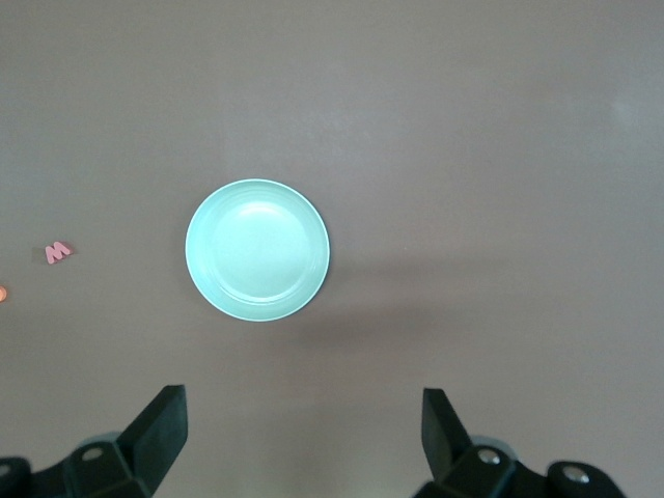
Depth of the blue plate at column 256, row 246 from the viewer? Answer in cm. Answer in JSON.

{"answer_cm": 57.3}

How much is the width of the blue plate at column 256, row 246? Answer in cm. Answer in JSON.

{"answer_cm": 19.8}

